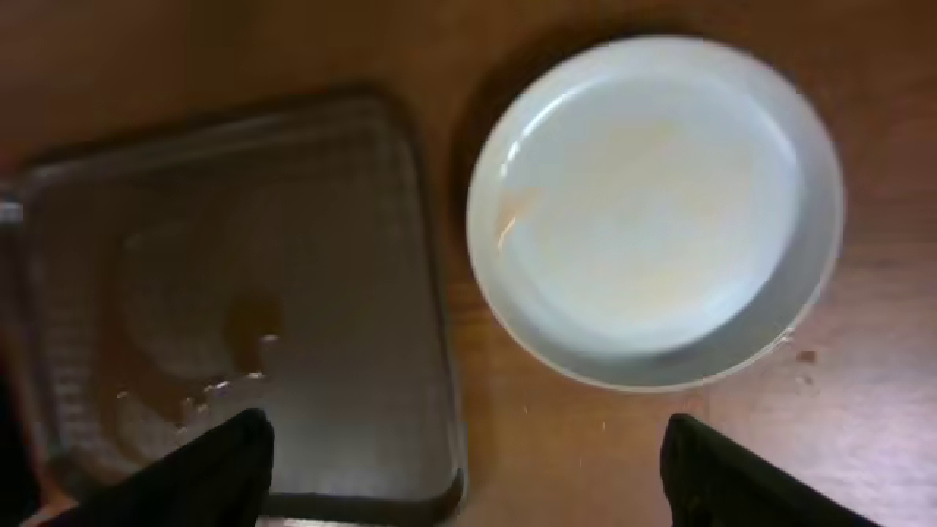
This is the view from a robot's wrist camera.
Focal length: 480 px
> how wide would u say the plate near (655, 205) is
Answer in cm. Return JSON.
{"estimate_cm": 19.1}
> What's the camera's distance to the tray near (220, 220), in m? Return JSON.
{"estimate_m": 0.364}
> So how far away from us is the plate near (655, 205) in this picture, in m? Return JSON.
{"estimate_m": 0.269}
